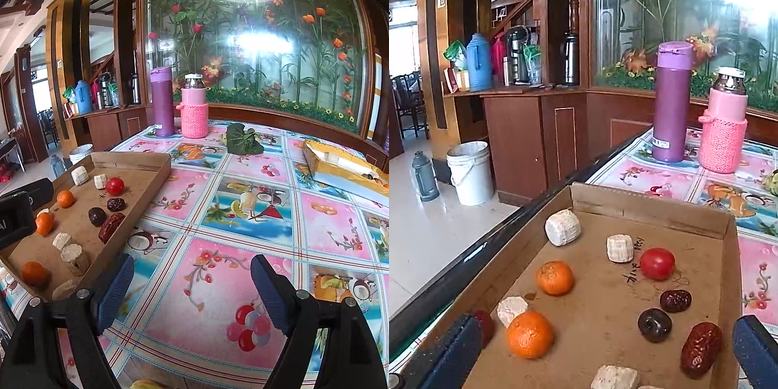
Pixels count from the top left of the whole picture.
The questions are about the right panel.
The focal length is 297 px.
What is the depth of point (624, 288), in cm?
27.3
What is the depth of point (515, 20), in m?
1.603
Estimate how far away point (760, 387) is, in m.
0.078
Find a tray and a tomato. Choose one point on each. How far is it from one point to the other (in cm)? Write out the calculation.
Tray: at (725, 291), depth ≈ 25.7 cm
Tomato: at (656, 263), depth ≈ 27.0 cm
Offset across the image ≈ 7.0 cm
Depth offset = 27.0 − 25.7 = 1.3 cm
Distance = √(offset across the image² + depth offset²) = √(7.0² + 1.3²) = 7.1 cm
